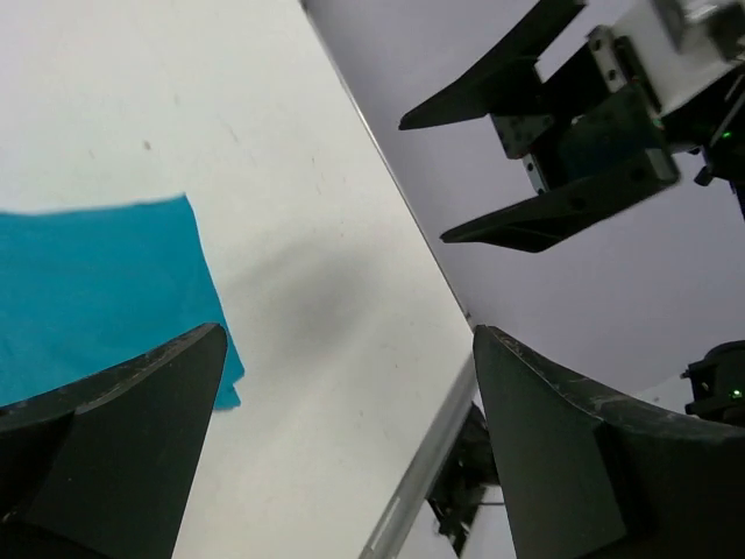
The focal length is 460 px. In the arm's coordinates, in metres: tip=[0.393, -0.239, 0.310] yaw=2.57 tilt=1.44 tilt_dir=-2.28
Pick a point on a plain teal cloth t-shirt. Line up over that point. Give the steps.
Plain teal cloth t-shirt: at (101, 284)
Going straight down, the gripper lands at: (60, 438)
Error right in the picture ≈ -0.013 m (as if seen from straight overhead; perspective puts the point's pixel right of the landing spot)
Error up in the picture ≈ 0.106 m
Picture right, in the arm's axes = (cos(yaw), sin(yaw)) = (cos(2.57), sin(2.57)) = (-0.841, 0.541)
Picture up, in the arm's axes = (-sin(yaw), cos(yaw)) = (-0.541, -0.841)
Move = error right × picture right + error up × picture up = -0.013 × (-0.841, 0.541) + 0.106 × (-0.541, -0.841) = (-0.046, -0.096) m
Target = tip + move = (0.393, -0.239) + (-0.046, -0.096) = (0.347, -0.335) m
Length of the move = √((-0.046)² + (-0.096)²) = 0.106 m
Lined up before the move (within 0.02 m)? 0.106 ≥ 0.02, so no
